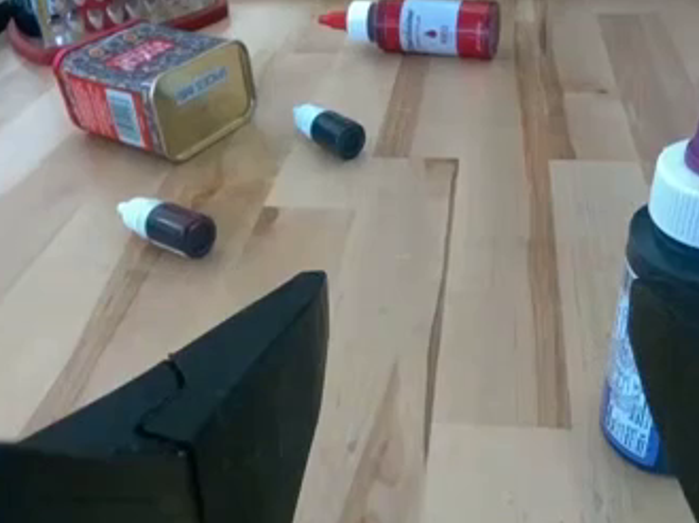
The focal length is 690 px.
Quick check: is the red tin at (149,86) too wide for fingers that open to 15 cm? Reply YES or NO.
NO
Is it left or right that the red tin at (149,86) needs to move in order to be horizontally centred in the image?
right
